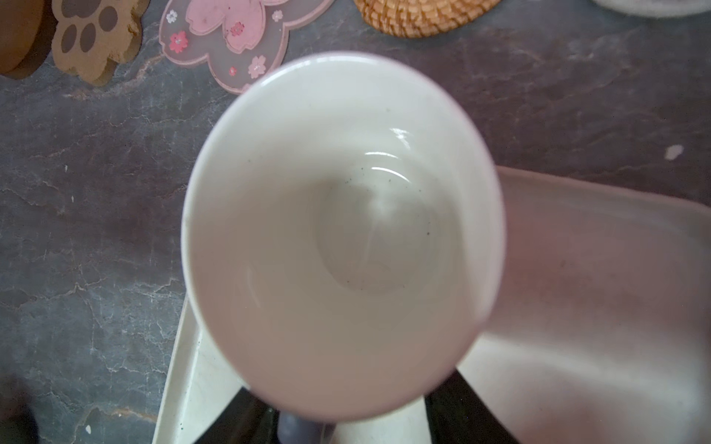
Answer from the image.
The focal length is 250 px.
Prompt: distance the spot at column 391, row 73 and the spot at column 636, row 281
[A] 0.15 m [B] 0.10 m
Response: A

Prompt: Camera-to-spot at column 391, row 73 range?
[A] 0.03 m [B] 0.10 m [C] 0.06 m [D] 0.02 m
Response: C

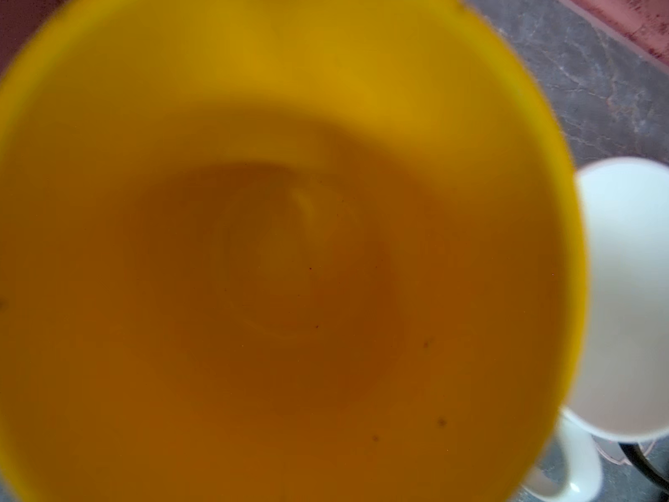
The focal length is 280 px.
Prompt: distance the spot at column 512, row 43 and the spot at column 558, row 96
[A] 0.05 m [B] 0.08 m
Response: A

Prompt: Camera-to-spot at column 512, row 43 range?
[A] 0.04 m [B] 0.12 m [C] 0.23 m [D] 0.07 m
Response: C

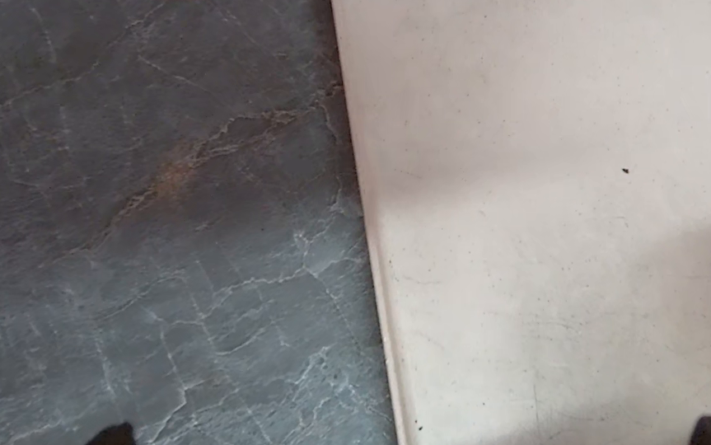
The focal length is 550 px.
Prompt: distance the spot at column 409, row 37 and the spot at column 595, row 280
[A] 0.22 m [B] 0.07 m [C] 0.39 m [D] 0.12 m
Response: D

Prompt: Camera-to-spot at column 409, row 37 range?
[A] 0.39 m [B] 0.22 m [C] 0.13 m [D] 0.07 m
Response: B

